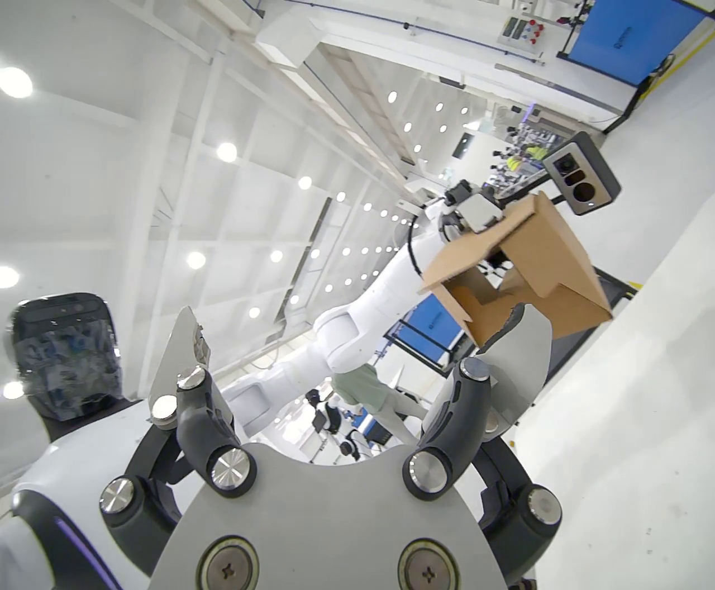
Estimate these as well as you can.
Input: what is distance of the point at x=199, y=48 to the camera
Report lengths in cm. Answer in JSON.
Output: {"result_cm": 254.8}
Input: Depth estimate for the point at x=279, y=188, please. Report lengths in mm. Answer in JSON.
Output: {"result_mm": 4196}
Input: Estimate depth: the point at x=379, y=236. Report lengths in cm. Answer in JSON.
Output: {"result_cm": 713.1}
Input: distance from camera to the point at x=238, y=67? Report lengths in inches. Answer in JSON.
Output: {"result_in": 115.9}
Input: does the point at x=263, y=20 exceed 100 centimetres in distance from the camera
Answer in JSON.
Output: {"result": true}
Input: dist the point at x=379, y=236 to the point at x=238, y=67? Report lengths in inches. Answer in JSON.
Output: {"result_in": 191.2}
